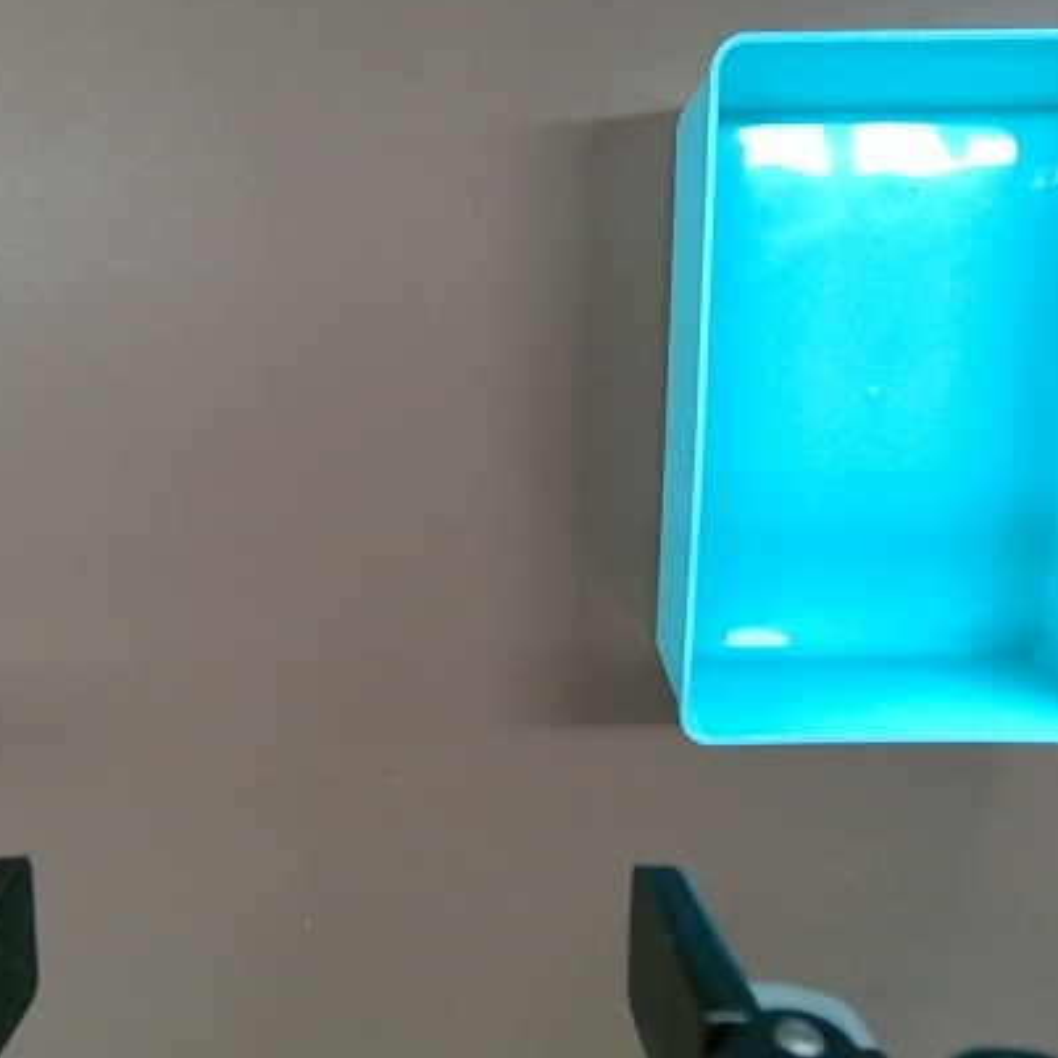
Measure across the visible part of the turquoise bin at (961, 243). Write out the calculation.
Real span: about 31.6 cm
Opposite edges: (951, 32), (951, 740)
Span in pixels = 740 - 32 = 708 px
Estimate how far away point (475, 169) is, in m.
0.534
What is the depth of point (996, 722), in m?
0.488
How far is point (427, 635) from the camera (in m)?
0.584
